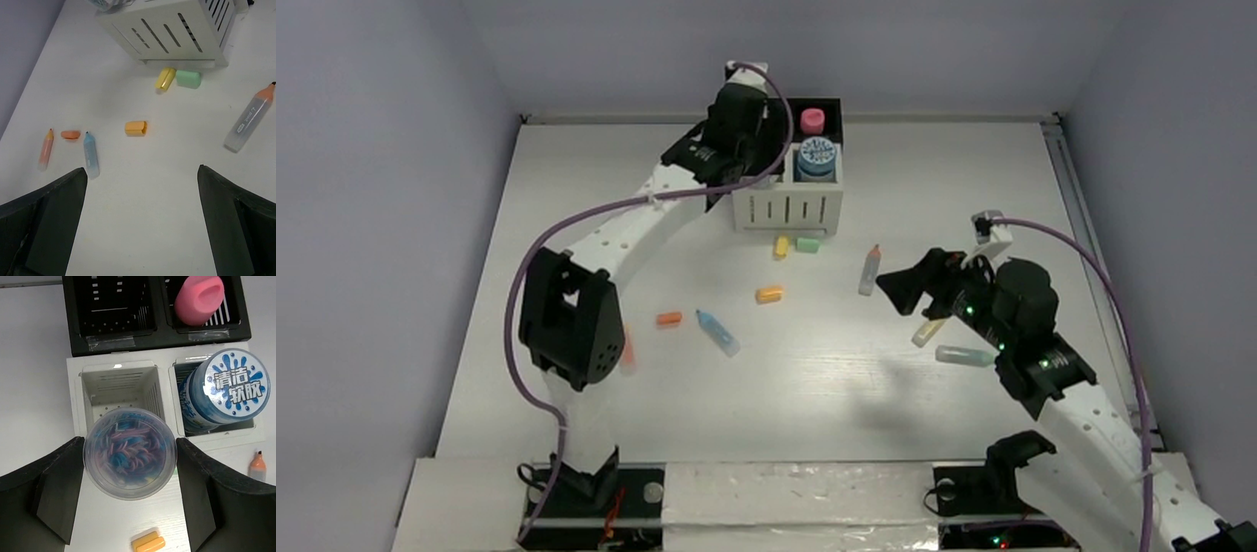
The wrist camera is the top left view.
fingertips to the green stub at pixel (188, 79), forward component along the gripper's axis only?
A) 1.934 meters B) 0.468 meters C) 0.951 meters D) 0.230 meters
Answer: D) 0.230 meters
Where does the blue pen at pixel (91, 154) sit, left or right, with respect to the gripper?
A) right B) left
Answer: B) left
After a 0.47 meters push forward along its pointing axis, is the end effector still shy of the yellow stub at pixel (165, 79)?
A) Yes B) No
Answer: B) No
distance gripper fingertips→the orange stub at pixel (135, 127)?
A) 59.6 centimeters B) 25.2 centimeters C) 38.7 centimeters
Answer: B) 25.2 centimeters
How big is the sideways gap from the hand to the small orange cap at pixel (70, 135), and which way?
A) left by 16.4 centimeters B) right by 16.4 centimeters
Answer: A) left by 16.4 centimeters
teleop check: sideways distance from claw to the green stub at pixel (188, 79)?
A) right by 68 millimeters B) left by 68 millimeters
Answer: A) right by 68 millimeters
